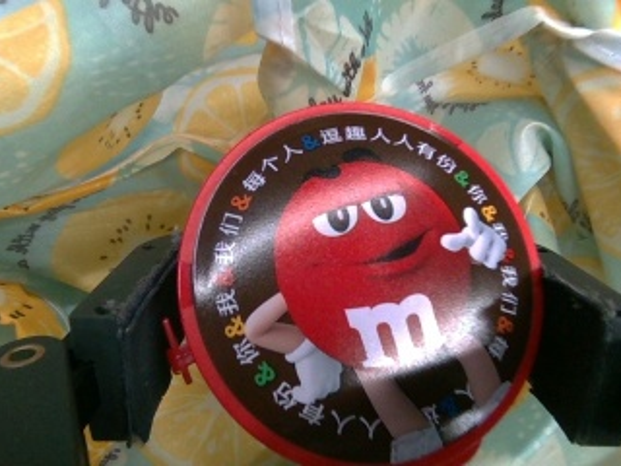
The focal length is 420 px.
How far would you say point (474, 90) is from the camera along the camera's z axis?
0.147 meters

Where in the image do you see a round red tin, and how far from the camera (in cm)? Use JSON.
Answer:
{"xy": [359, 282], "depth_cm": 6.1}

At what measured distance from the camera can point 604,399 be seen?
64mm

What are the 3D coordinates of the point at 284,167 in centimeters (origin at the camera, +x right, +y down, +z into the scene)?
(-0.4, -1.0, 6.4)

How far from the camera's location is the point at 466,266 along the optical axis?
0.065 meters

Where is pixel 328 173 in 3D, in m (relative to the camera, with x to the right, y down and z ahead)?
(0.003, -0.009, 0.064)

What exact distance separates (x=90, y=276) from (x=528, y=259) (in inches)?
4.37

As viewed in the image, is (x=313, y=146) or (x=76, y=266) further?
(x=76, y=266)

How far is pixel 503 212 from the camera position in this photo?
0.069 metres

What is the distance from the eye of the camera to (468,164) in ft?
0.229

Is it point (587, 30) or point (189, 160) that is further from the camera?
point (189, 160)

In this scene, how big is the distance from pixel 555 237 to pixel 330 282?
0.315 feet

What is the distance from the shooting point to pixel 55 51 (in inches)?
2.91

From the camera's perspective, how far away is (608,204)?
11.2 centimetres

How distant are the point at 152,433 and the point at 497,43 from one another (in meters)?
0.146

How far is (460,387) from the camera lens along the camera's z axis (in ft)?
0.199
